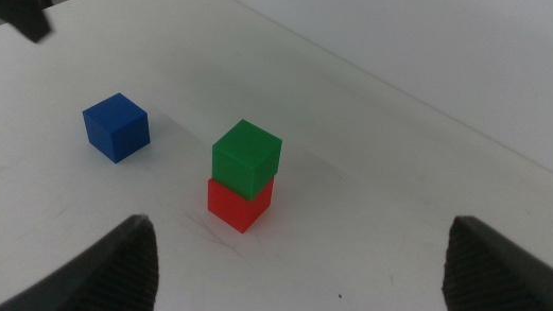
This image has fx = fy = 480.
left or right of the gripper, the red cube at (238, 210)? left
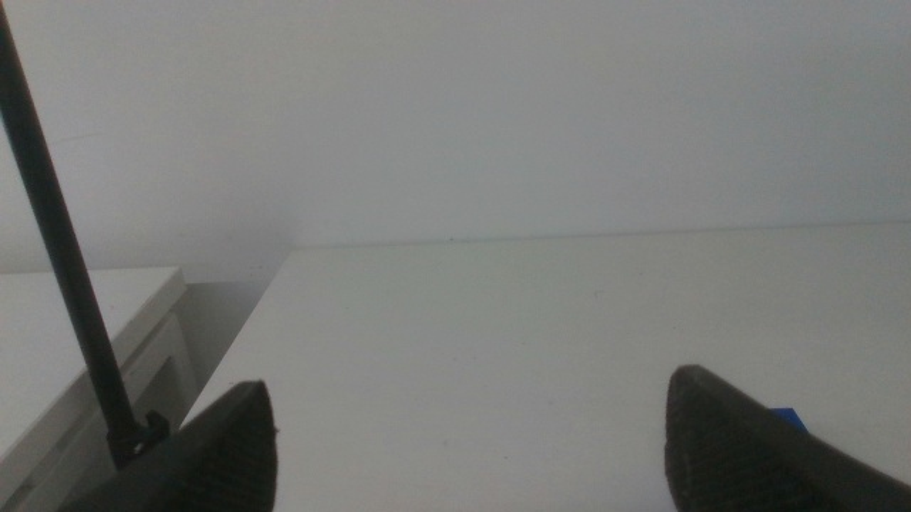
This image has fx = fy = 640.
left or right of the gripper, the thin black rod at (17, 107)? left
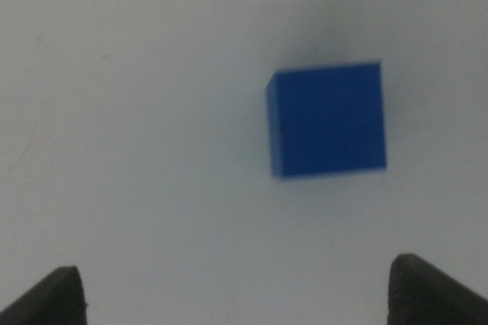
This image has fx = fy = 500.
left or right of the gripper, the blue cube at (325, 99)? right
